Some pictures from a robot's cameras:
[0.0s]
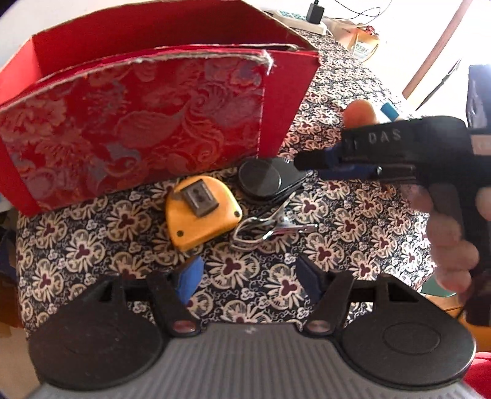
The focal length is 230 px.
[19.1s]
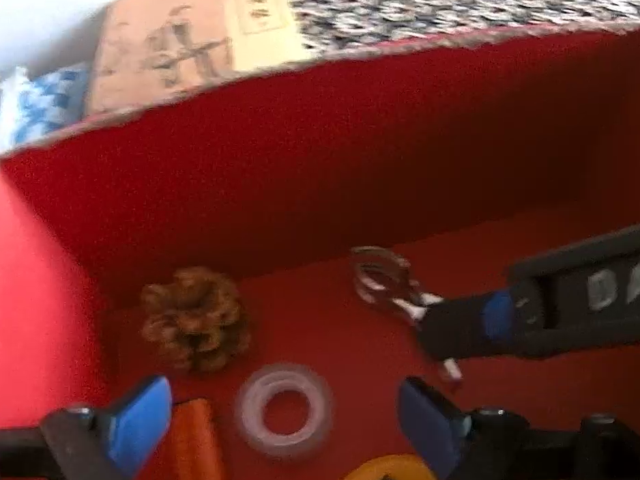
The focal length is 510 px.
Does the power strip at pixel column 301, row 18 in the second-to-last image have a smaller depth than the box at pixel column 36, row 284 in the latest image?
No.
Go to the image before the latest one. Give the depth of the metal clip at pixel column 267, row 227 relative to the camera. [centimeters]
19.1 cm.
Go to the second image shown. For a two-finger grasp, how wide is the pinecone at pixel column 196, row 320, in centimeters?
4.7 cm.
